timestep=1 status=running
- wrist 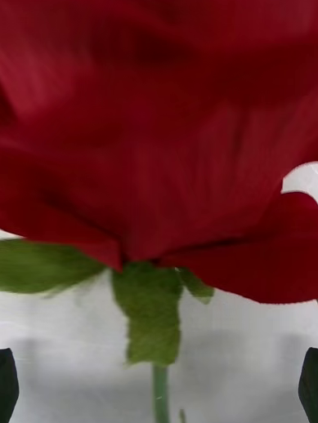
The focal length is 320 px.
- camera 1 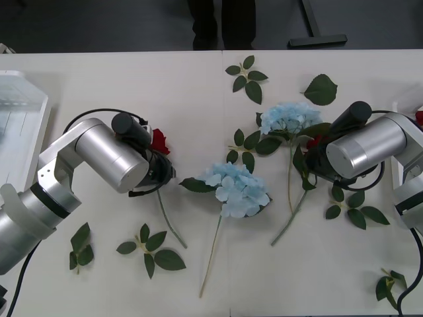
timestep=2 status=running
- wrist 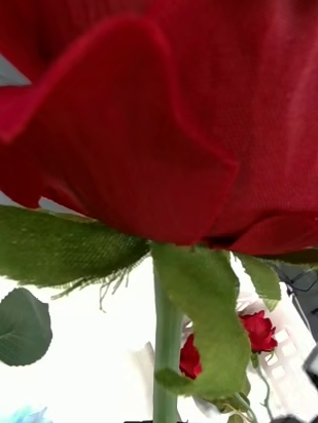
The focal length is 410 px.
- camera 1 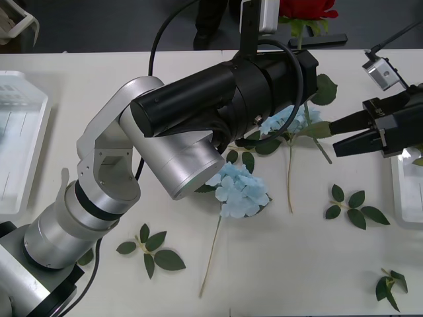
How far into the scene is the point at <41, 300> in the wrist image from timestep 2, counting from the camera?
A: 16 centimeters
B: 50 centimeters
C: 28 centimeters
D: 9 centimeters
B
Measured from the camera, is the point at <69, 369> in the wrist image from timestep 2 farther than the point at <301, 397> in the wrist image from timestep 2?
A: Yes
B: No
B
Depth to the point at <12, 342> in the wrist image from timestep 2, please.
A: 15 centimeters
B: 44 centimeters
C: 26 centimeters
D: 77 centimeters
B
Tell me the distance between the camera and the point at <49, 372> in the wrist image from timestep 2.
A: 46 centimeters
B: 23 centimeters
A
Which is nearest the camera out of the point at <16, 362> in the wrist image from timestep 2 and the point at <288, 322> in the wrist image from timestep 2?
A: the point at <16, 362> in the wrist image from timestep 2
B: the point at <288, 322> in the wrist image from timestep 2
A
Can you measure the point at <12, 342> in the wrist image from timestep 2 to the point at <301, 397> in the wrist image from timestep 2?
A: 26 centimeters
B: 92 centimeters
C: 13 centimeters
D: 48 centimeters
D
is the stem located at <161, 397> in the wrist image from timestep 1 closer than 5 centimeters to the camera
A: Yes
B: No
B
